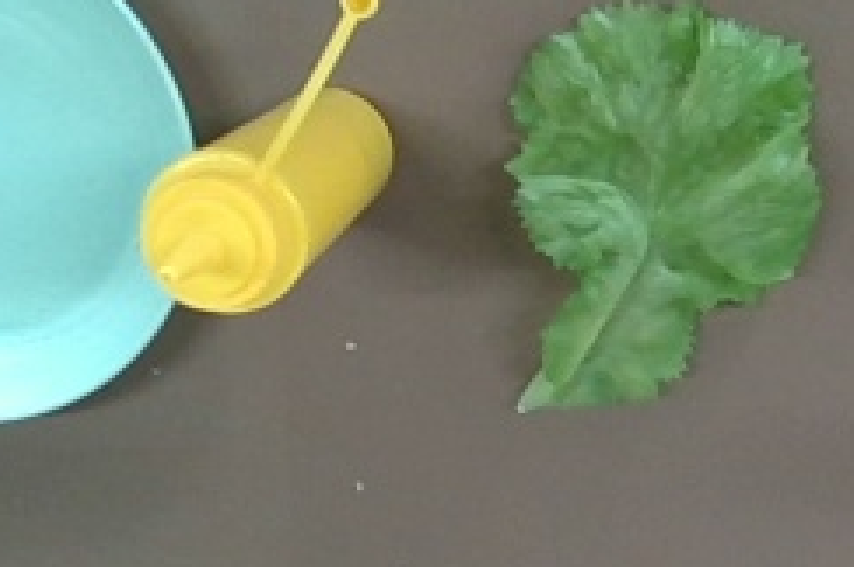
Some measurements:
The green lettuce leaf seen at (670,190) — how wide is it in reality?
11.0 cm

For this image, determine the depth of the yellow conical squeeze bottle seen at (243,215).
36.7 cm

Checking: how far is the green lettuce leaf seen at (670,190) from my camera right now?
50.6 cm

